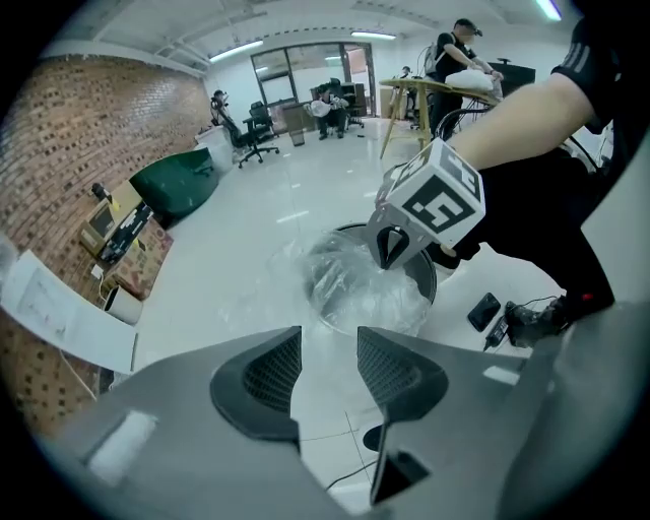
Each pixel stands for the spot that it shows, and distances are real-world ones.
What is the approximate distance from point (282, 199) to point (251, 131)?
5.410 feet

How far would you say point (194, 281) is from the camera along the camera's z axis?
714 millimetres

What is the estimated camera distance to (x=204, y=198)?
4.628ft

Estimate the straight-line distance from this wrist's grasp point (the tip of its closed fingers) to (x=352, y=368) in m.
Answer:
0.41

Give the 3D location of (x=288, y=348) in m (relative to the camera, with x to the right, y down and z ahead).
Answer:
(-0.022, 0.053, 0.078)

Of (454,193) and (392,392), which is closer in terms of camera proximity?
(392,392)

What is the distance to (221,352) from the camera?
0.05 m

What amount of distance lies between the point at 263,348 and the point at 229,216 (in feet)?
4.31

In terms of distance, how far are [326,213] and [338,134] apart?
2.23 m

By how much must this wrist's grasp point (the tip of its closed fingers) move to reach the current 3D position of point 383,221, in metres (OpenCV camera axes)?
(0.069, -0.099, 0.091)

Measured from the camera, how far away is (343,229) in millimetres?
344

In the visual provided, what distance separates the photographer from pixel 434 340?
0.40 meters

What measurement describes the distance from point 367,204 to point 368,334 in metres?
0.91

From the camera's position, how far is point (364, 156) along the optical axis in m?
1.45

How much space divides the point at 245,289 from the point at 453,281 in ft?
2.91

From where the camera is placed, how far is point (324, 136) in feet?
7.54

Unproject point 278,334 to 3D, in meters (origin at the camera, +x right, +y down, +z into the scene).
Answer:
(-0.028, 0.046, 0.081)

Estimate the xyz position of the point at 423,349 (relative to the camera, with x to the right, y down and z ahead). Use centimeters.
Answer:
(4.2, 4.2, 5.5)

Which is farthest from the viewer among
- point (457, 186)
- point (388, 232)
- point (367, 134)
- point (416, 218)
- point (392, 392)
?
point (367, 134)

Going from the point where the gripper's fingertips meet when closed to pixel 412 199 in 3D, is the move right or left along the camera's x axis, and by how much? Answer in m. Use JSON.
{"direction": "right", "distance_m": 0.072}

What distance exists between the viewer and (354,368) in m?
0.40

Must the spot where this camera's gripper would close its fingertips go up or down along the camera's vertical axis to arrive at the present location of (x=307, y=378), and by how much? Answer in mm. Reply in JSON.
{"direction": "down", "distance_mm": 330}

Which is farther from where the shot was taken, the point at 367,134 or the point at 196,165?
the point at 367,134

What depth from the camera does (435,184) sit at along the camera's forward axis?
10.3 cm

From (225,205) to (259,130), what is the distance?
1445mm

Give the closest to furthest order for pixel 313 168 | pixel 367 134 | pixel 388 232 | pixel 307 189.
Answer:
pixel 388 232 → pixel 307 189 → pixel 313 168 → pixel 367 134

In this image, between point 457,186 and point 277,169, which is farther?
point 277,169
